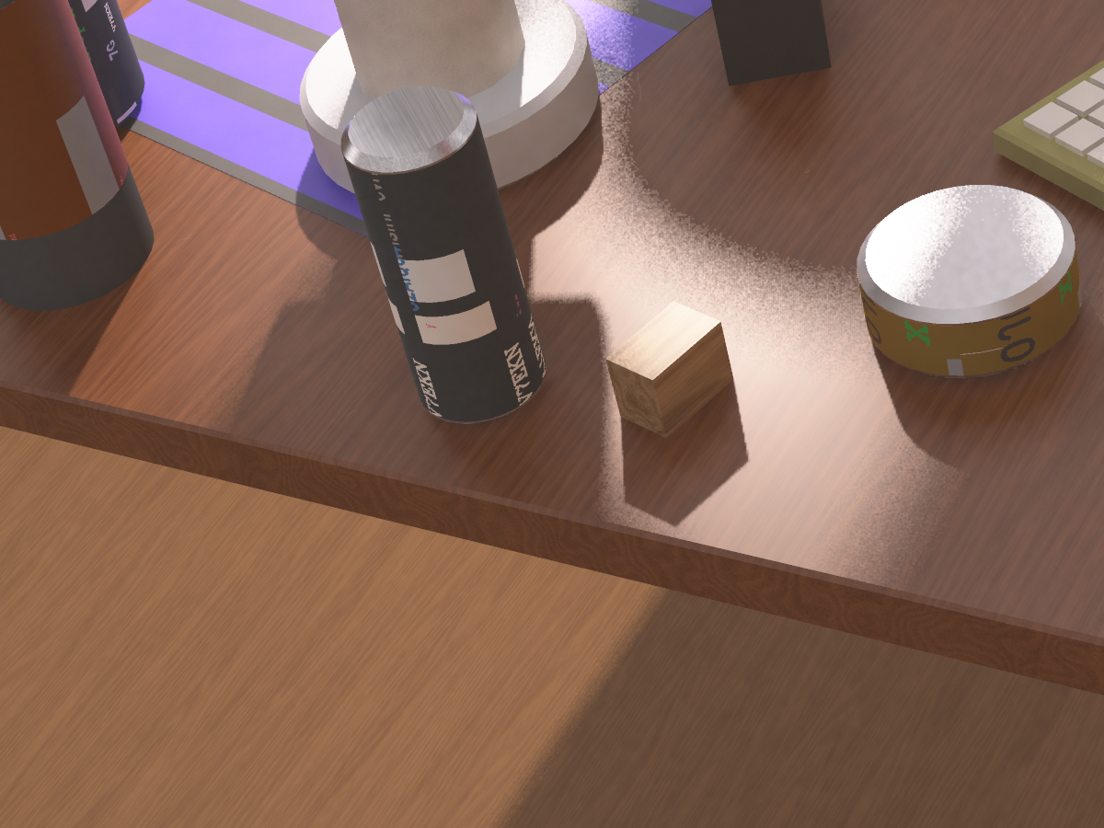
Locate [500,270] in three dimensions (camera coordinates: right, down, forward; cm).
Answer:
(-2.0, -5.6, 116.2)

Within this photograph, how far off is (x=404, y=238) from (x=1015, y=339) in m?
0.236

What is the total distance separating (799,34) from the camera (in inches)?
52.19

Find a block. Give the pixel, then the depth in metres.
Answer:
[670,369], 1.158 metres

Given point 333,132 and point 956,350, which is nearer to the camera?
point 956,350

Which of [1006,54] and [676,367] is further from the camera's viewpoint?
[1006,54]

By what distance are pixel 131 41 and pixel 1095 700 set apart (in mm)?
858

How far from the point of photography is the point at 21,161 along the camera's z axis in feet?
4.170

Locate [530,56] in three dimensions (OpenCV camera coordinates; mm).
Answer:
(-10, -158, 1331)

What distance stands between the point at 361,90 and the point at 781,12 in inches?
7.47

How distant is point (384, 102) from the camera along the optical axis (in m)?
1.147

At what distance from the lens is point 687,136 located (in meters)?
1.321

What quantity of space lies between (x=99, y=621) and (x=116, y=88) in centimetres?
89.2

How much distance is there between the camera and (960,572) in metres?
1.082

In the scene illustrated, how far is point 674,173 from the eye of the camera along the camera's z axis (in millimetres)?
1302

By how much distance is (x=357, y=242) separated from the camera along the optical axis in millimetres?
1313

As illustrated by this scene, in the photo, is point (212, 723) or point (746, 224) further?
point (212, 723)

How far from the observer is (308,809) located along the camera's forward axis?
2.045m
